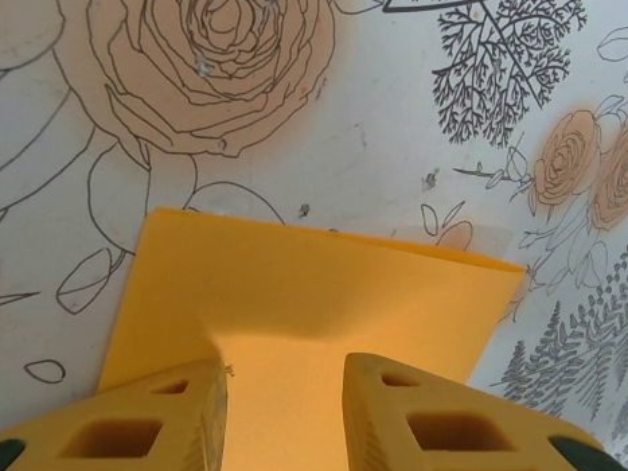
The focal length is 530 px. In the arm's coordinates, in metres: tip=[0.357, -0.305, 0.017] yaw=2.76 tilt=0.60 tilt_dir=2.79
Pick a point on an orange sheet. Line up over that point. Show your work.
Orange sheet: at (280, 299)
Spot straight below the gripper: (269, 367)
Gap right in the picture ≈ 0.003 m
Gap up in the picture ≈ 0.015 m
Picture right, in the arm's axes = (cos(yaw), sin(yaw)) = (cos(2.76), sin(2.76)) = (-0.928, 0.372)
Picture up, in the arm's axes = (-sin(yaw), cos(yaw)) = (-0.372, -0.928)
Move = gap right * picture right + gap up * picture up = 0.003 * (-0.928, 0.372) + 0.015 * (-0.372, -0.928) = (-0.008, -0.013) m
Goal = tip + move = (0.357, -0.305) + (-0.008, -0.013) = (0.349, -0.318) m
Distance to move = sqrt((-0.008)^2 + (-0.013)^2) = 0.015 m
Lined up before moving (within 0.02 m)? 0.015 < 0.02, so yes
